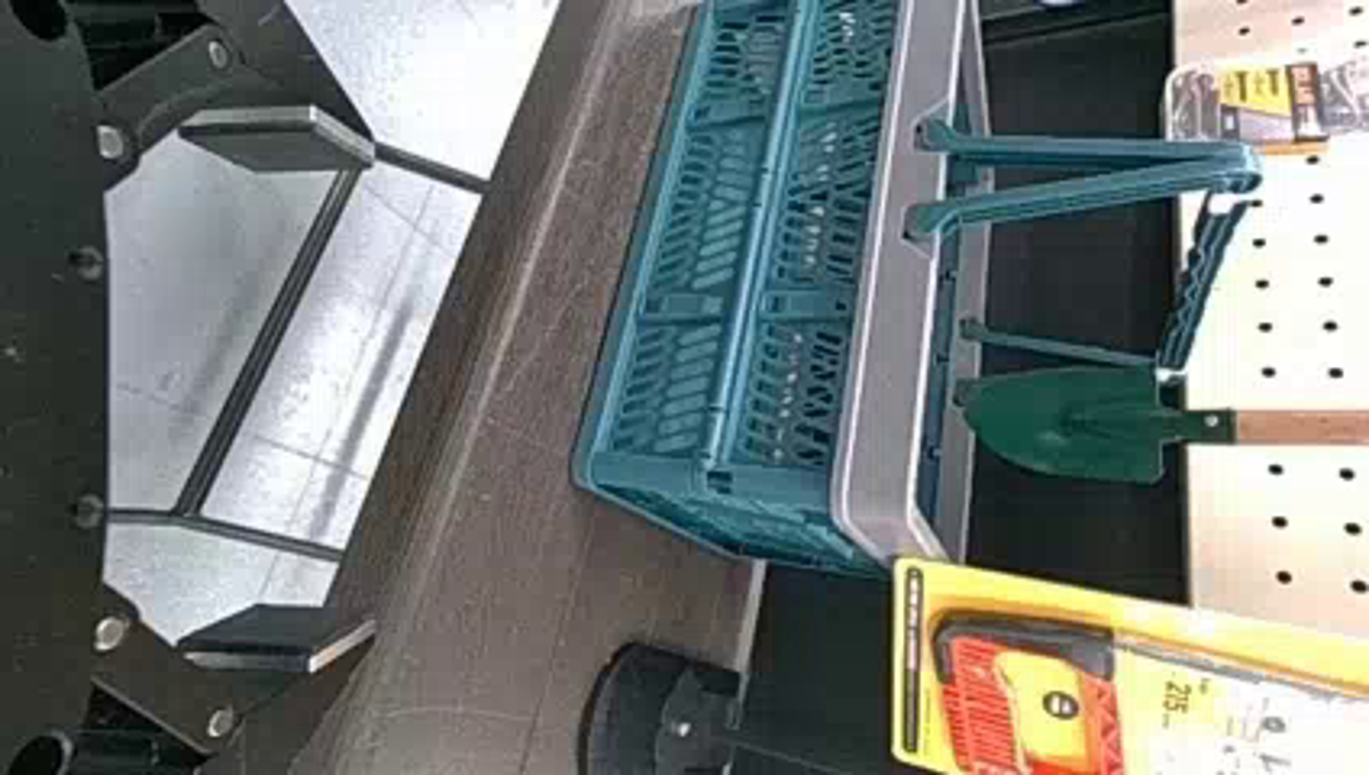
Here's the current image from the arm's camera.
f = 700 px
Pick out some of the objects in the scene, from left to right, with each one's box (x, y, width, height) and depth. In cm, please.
1. teal plastic basket: [575, 0, 323, 575]; 29.9 cm
2. yellow packaged tool: [894, 559, 475, 216]; 31.0 cm
3. green garden trowel: [956, 368, 413, 116]; 38.6 cm
4. orange black small package: [1166, 55, 203, 100]; 36.4 cm

